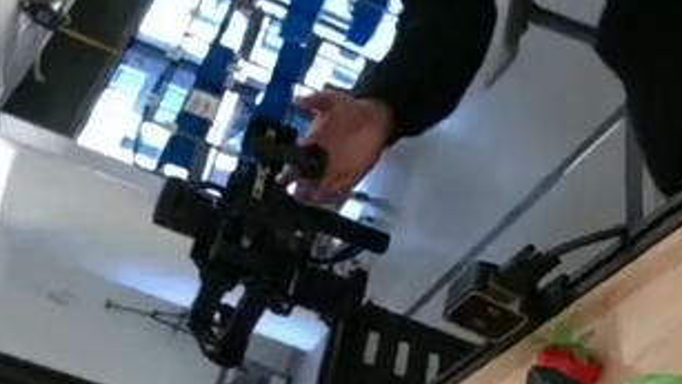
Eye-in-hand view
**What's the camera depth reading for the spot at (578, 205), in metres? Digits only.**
2.29

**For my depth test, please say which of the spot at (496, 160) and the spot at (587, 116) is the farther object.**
spot at (496, 160)

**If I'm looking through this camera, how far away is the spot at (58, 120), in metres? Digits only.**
4.42

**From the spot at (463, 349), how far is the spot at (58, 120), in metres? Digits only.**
4.01

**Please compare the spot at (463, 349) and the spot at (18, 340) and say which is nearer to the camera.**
spot at (463, 349)

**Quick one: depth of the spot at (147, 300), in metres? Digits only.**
4.12

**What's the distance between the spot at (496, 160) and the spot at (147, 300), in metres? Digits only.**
2.20

